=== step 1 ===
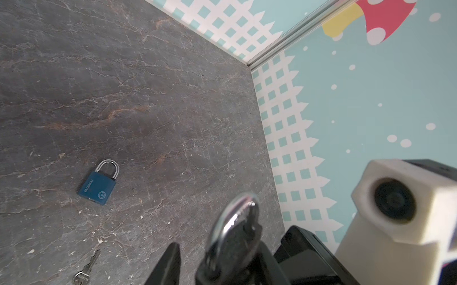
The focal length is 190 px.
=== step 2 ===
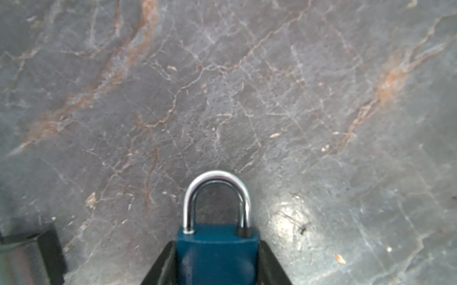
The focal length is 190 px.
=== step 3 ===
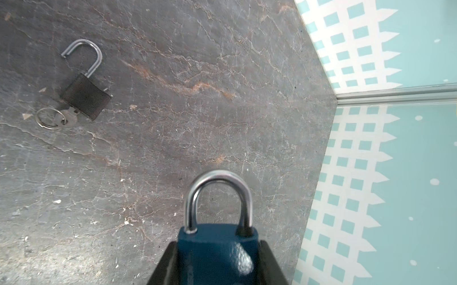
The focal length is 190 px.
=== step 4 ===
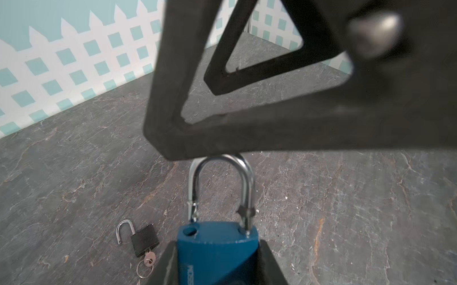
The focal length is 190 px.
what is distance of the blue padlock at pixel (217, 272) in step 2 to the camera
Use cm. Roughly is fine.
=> 8 cm
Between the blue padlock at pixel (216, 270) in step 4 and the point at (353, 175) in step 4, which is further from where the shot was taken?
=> the point at (353, 175) in step 4
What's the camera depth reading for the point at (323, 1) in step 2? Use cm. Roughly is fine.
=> 9 cm
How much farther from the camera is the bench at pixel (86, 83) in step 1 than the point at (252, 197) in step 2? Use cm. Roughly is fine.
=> 21 cm
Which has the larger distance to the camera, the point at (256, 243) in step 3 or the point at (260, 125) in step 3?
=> the point at (260, 125) in step 3
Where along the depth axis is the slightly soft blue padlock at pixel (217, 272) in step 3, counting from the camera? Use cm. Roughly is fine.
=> 8 cm
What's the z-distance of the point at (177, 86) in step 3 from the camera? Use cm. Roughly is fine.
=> 25 cm
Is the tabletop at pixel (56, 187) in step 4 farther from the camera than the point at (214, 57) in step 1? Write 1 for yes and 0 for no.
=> 0
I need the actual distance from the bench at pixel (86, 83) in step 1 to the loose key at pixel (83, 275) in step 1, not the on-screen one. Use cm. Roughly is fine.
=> 27 cm
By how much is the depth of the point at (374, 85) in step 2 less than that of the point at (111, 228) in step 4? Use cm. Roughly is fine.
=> 18 cm
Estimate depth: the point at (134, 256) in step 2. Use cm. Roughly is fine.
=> 10 cm
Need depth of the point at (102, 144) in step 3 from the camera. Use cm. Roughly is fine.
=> 19 cm
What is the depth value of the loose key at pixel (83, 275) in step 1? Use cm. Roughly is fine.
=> 23 cm
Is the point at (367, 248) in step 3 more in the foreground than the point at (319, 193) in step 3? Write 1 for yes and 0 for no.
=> 1
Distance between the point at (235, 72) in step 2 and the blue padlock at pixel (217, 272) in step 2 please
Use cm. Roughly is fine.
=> 8 cm
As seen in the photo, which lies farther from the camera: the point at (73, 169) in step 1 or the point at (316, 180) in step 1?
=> the point at (316, 180) in step 1
